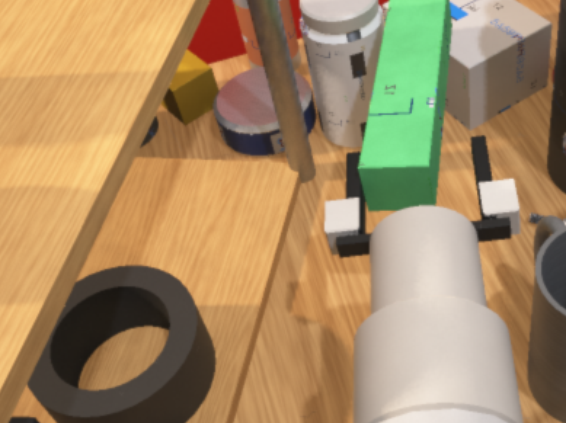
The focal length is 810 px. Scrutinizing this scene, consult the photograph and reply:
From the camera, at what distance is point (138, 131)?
0.380 m

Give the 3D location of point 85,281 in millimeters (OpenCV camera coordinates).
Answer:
(-131, 46, 550)

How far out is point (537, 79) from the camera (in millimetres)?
668

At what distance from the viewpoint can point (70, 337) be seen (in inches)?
21.42

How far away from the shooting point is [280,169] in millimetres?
656

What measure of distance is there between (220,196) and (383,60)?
0.638ft

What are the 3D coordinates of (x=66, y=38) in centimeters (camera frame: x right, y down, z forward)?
(-11.2, -9.0, 43.0)

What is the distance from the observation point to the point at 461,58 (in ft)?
2.043

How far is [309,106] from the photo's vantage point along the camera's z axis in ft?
2.219

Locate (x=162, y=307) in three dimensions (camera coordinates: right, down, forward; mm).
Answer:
(-79, 63, 542)

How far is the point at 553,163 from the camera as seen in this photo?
59.8 centimetres

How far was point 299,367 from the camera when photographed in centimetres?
54.6

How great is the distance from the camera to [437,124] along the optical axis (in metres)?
0.482
